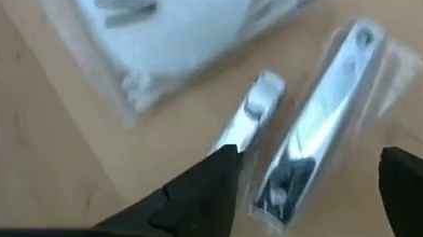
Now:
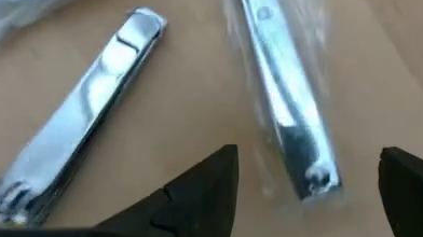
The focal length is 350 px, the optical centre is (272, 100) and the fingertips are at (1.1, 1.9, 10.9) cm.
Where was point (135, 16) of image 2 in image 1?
[262, 84]
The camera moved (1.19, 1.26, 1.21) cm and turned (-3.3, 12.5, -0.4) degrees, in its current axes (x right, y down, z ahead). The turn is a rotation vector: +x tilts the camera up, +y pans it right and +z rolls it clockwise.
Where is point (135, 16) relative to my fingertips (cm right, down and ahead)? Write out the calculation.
Same point in image 1: (262, 84)
Lens distortion: small
With the camera's turn undone = (262, 84) rotated by (3.3, -12.5, 0.4) degrees = (184, 62)
Parallax in x = 184 − 135 = 49 px
Pixels from centre = 184 − 272 = -88 px
Depth = (focal length × move right − pixels from centre × move ahead) ÷ parallax = (350 × 1.19 − (-88) × 1.21) ÷ 49 = (416.5 − (-106.48)) ÷ 49 = 522.98 ÷ 49 = 10.7 cm
Right of the camera = (x − centre x) × depth ÷ focal length = (135 − 272) × 10.7 ÷ 350 = -4.2 cm
Down from the camera = (y − centre y) × depth ÷ focal length = (16 − 100) × 10.7 ÷ 350 = -2.6 cm
From the fingertips = (right, down, depth) − fingertips = (-4.2, -2.6, 10.7) − (1.1, 1.9, 10.9) = (-5.3, -4.5, -0.2) cm
Is that point where the fingertips would close? no
